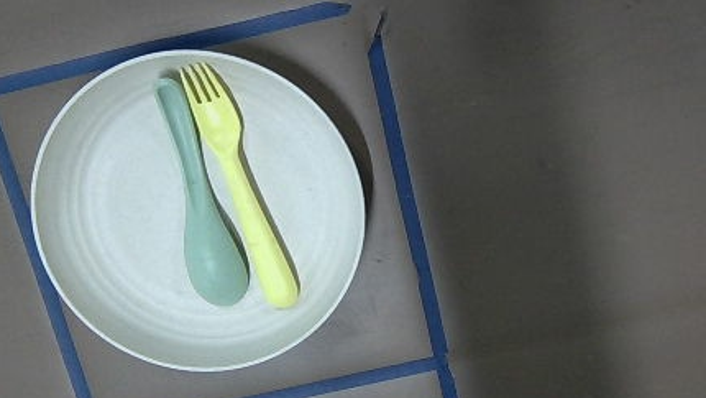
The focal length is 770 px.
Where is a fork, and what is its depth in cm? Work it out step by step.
Position in the image: (214, 109)
Opposite edges: (197, 64), (289, 304)
Size in pixels = √((289 − 197)² + (304 − 64)²) = 257 px
Actual size ≈ 16.2 cm
Distance from the camera = focal length × actual size / size in pixels = 770 × 16.2 / 257 = 48.5 cm
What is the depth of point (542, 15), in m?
0.47
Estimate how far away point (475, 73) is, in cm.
47.8
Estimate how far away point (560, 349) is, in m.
0.52
